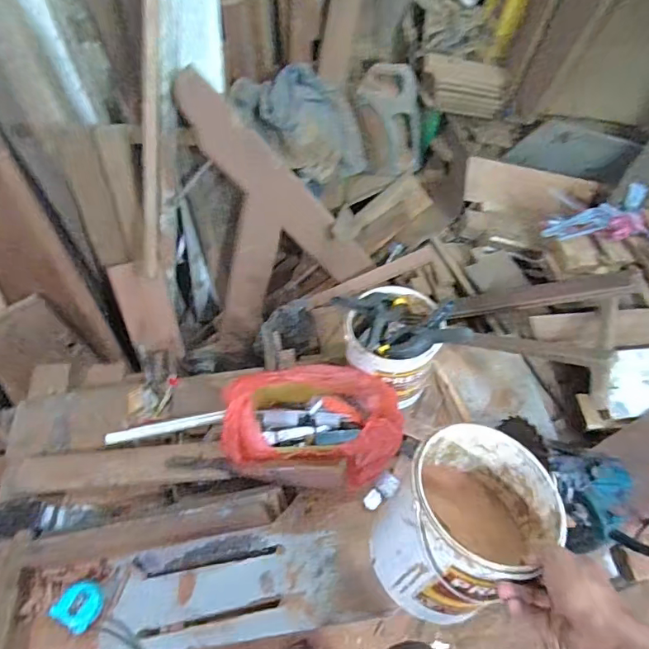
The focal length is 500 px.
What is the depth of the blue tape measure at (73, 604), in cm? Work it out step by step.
Opposite edges: (98, 583), (62, 627)
Physical span ≈ 9.3 cm
Span in pixels = √((98 − 62)² + (627 − 583)²) = 57 px
Depth = focal length × physical span ÷ span in pixels = 500 × 9.3 ÷ 57 = 81.6 cm
